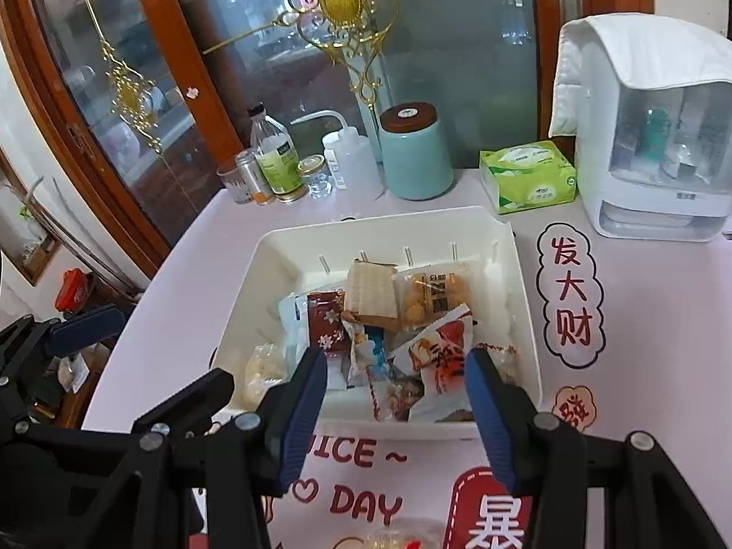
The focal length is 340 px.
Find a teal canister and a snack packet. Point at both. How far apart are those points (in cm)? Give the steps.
Teal canister: pixel (411, 135), depth ≈ 46.6 cm
Snack packet: pixel (429, 291), depth ≈ 37.7 cm
Difference across the image ≈ 21.7 cm
Depth difference = 46.6 − 37.7 = 8.9 cm
Total distance = √(difference across the image² + depth difference²) = √(21.7² + 8.9²) = 23.5 cm
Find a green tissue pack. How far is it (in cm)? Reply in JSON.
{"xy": [526, 175], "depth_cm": 45.0}
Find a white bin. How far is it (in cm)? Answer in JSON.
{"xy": [296, 258], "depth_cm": 46.8}
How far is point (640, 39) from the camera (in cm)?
22.0
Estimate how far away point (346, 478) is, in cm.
29.7
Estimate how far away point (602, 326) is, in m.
0.342
